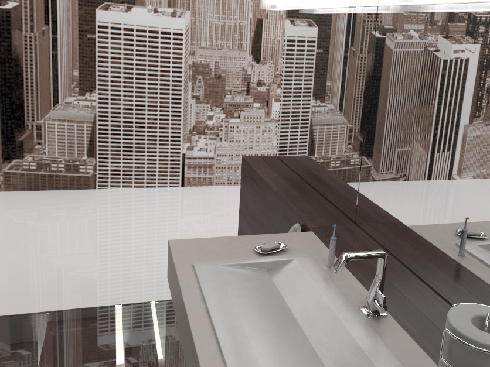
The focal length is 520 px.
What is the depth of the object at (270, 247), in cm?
161.8
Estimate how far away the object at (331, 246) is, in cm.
152.6
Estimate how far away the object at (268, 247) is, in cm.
161.9
